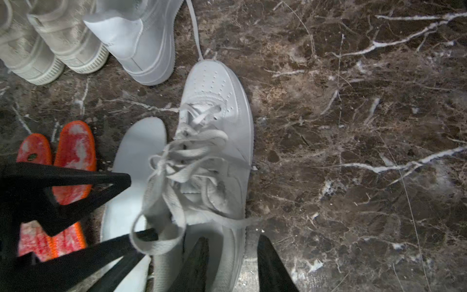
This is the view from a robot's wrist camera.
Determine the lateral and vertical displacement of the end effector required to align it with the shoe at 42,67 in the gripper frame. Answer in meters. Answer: left: 0.349 meters, then up: 0.081 meters
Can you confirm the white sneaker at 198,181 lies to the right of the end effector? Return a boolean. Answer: false
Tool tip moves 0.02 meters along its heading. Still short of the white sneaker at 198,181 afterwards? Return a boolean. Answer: true
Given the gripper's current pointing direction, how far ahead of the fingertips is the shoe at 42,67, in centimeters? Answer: 26.7 centimeters
